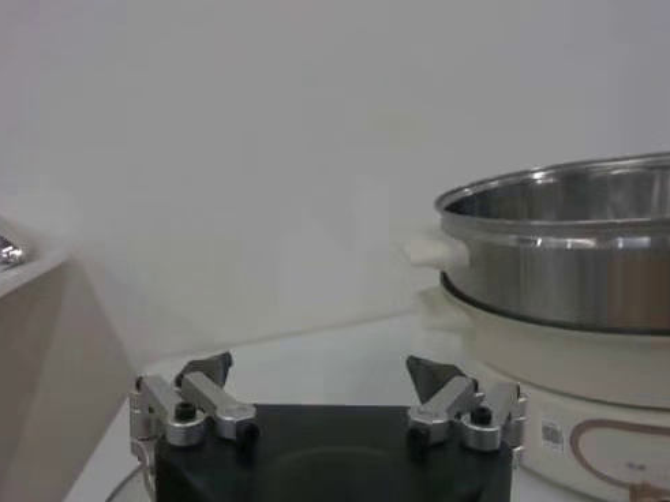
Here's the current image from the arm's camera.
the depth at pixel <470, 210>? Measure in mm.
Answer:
482
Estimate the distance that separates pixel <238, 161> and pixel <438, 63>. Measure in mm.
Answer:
327
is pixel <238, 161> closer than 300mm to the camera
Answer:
no
